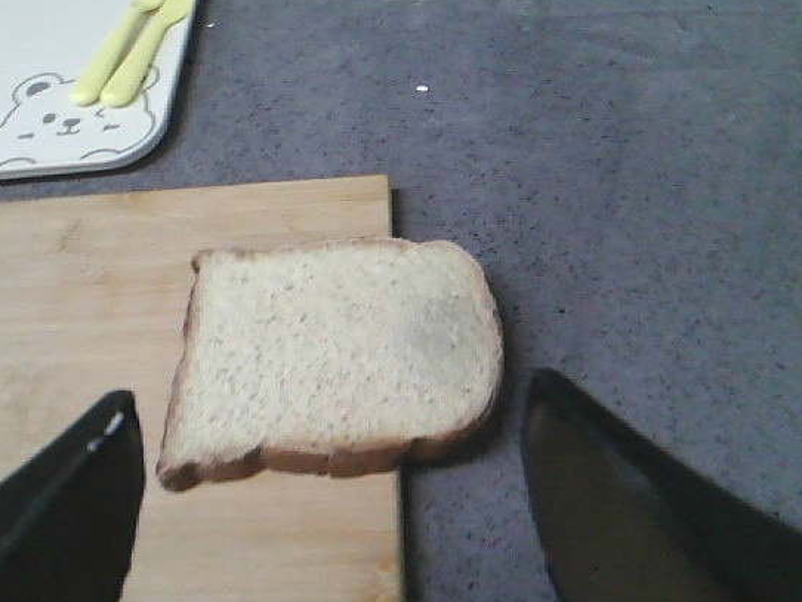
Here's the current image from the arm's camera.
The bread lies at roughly 12.0 inches from the camera.
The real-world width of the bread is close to 5.4 inches.
